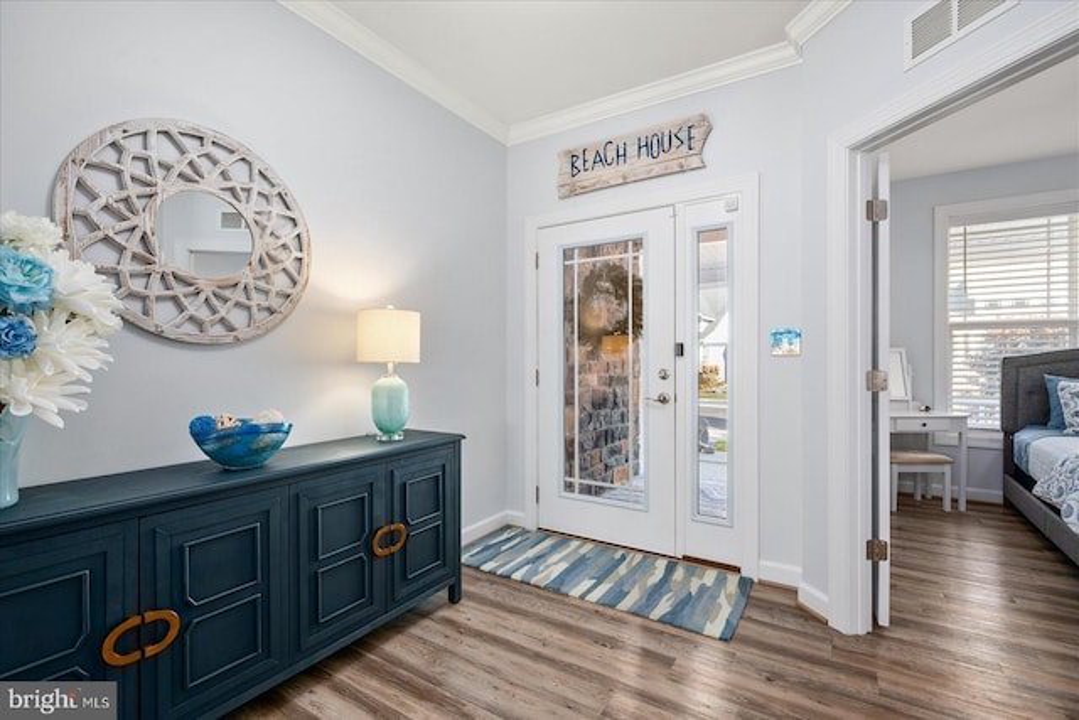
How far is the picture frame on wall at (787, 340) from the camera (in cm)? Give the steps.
Edge pixels: (768, 341), (801, 341)
Actual size ≈ 16.9 cm
Size in the image = 801 - 768 = 33 px
Focal length ≈ 500 px
Distance from the camera = focal length * actual size / size in the image = 500 * 16.9 / 33 = 256.1 cm
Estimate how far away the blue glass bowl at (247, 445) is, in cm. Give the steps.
Edge pixels: (189, 428), (288, 437)
Actual size ≈ 34.0 cm
Size in the image = sqrt((288 - 189)^2 + (437 - 428)^2) = 99 px
Distance from the camera = focal length * actual size / size in the image = 500 * 34.0 / 99 = 171.7 cm
